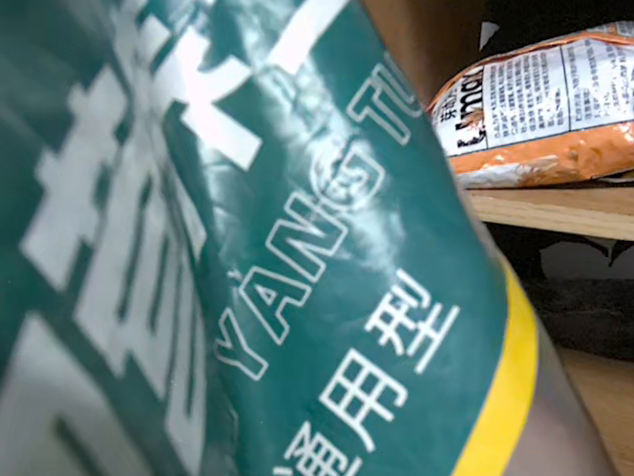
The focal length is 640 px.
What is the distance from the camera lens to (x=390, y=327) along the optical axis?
10.7 cm

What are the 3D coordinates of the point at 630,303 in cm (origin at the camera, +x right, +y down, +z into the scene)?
(26.9, 5.6, 55.9)

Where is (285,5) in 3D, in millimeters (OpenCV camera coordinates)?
(-5, -34, 110)

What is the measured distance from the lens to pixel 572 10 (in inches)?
22.87

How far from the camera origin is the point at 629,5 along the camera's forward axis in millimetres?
576

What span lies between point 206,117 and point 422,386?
5.4 centimetres

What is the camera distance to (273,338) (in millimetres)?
107

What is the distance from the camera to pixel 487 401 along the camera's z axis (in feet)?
0.350

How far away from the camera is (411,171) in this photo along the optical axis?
0.365 feet

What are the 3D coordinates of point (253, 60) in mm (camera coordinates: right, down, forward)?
(-11, -26, 108)

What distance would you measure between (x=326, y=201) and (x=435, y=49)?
1.044ft

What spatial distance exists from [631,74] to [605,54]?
16mm

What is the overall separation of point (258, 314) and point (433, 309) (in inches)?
1.16

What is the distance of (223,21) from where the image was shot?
0.352 feet

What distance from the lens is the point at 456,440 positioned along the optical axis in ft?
0.342

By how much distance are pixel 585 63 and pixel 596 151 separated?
0.122 feet

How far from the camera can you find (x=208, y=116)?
107mm
